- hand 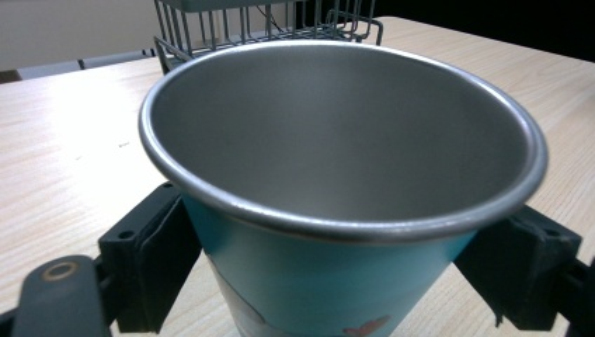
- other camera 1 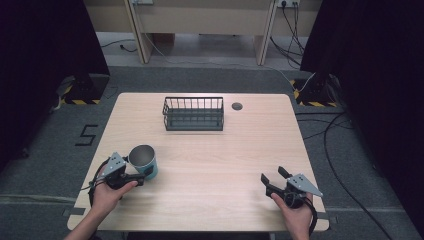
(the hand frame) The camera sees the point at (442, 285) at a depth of 15.4 centimeters.
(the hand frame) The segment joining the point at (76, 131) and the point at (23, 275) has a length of 15.0 centimeters.
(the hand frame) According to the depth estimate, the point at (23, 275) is 14.4 centimeters from the camera.
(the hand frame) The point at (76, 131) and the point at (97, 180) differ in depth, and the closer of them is the point at (97, 180).
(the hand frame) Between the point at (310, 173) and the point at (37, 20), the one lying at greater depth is the point at (37, 20).
